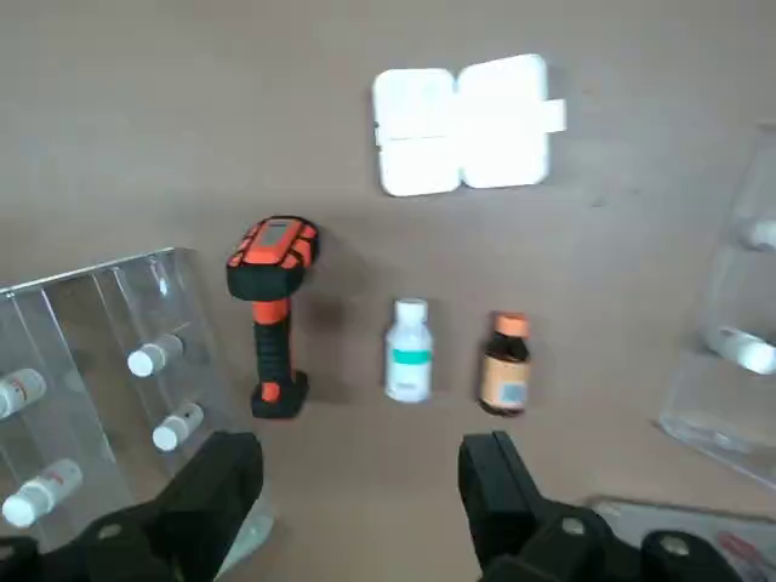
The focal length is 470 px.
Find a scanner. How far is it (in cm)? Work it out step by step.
Pixel: (273, 344)
Endpoints: (260, 418), (275, 216)
Span in pixels = √((275 − 260)² + (418 − 216)²) = 203 px
Real span ≈ 19.9 cm
Depth = focal length × real span / span in pixels = 470 × 19.9 / 203 = 46.1 cm
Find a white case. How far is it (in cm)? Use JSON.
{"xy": [462, 130], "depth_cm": 43.3}
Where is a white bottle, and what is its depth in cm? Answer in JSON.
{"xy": [410, 365], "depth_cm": 46.2}
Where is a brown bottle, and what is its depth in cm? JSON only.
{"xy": [505, 375], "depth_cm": 45.6}
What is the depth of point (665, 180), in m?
0.440
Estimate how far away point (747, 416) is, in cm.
48.1
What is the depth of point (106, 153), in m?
0.485
